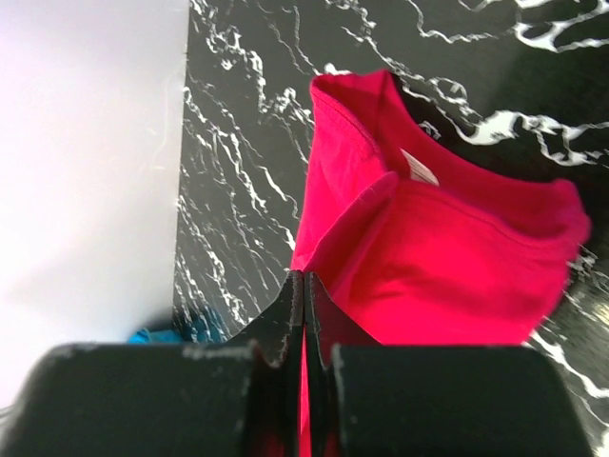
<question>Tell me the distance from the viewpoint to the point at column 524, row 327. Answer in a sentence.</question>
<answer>The camera is 19.2 cm from the point at column 524, row 327.</answer>
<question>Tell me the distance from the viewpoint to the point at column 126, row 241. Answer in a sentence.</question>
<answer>The camera is 71.6 cm from the point at column 126, row 241.</answer>
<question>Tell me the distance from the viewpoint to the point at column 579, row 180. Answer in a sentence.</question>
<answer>The camera is 17.4 cm from the point at column 579, row 180.</answer>
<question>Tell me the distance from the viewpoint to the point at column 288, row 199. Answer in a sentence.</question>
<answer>The camera is 38.8 cm from the point at column 288, row 199.</answer>
